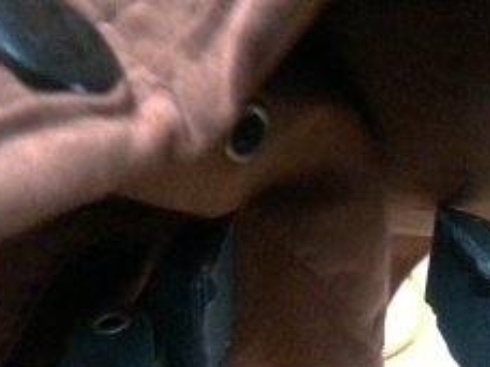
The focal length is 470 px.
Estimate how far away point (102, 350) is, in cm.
6.3
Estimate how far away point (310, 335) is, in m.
0.130
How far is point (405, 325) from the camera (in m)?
0.395
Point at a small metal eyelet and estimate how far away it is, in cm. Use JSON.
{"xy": [248, 134], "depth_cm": 8.9}
